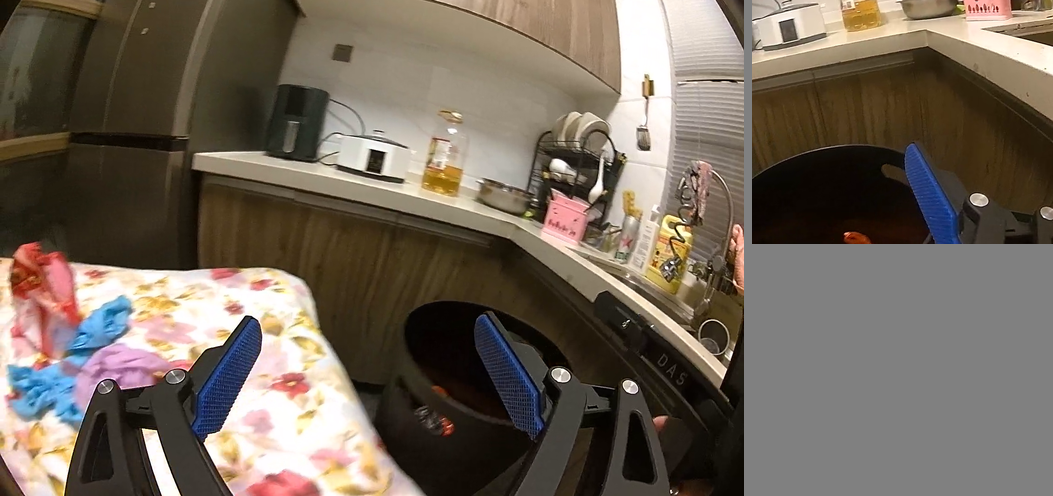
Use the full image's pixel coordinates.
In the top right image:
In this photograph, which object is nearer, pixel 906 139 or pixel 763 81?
pixel 763 81

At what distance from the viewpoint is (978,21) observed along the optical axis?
2.411ft

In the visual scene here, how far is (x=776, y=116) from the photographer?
734 millimetres

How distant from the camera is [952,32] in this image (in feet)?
1.87

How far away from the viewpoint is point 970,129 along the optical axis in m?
0.60

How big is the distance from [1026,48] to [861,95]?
1.670 ft

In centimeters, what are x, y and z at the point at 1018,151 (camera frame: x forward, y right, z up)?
(38.8, 18.6, -5.1)

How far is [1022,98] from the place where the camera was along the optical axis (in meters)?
0.31

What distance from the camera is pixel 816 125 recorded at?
0.77m

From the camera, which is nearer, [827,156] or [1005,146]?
[827,156]

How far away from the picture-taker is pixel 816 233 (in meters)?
0.35

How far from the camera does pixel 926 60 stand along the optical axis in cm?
75.2

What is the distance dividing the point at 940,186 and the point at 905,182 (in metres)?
0.24

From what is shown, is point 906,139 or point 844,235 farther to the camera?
point 906,139

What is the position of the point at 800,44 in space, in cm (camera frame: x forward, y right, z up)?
(87.1, -36.2, 27.9)

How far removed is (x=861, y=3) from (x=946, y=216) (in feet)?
3.30

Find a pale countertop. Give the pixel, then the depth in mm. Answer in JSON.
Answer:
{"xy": [784, 58], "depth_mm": 657}

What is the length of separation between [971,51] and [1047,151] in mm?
213
